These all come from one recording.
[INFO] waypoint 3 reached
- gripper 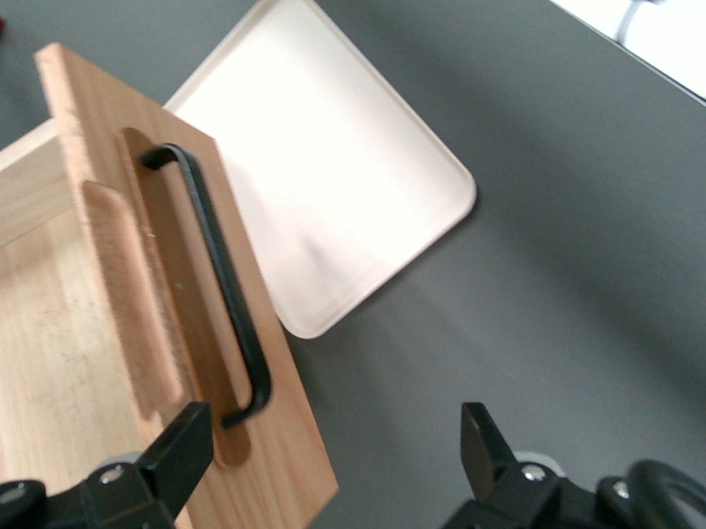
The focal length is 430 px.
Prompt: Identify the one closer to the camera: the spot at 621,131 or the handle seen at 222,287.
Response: The handle seen at 222,287.

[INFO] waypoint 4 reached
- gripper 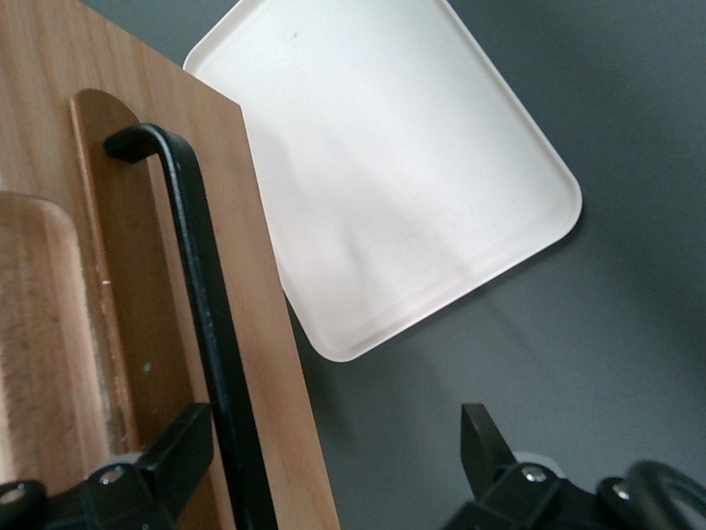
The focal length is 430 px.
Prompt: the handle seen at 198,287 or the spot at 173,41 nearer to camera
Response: The handle seen at 198,287.

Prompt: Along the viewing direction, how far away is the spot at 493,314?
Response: 14.1 inches.

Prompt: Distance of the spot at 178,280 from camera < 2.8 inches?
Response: No.

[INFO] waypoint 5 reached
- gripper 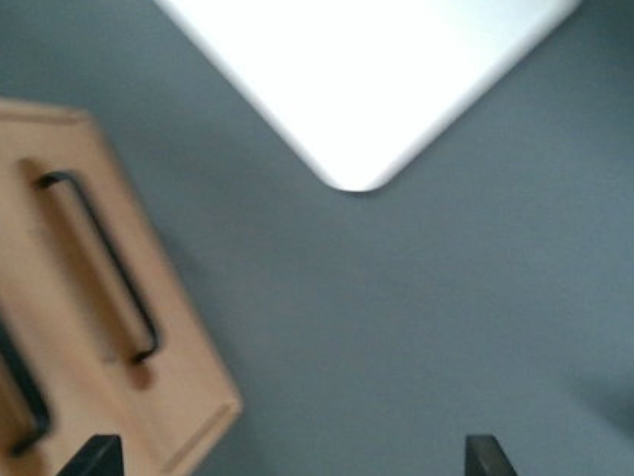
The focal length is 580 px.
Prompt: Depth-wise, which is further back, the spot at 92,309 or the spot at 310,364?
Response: The spot at 310,364.

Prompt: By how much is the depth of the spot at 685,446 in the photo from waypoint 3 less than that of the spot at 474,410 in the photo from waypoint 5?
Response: 6.5 inches.

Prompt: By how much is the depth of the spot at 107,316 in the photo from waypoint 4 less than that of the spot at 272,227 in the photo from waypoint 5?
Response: 16.7 inches.

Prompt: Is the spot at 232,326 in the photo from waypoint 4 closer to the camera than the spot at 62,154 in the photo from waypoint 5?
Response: Yes.

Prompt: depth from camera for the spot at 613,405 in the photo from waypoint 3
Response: 15.7 inches.

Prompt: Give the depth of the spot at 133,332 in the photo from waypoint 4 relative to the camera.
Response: 5.7 inches.

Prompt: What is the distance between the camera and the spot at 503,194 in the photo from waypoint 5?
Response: 20.1 inches.

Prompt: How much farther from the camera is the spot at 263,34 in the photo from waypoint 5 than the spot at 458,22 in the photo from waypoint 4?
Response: 6.6 inches.

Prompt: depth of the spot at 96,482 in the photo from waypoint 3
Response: 3.7 inches.

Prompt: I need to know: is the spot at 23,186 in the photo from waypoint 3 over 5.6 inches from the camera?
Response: Yes.

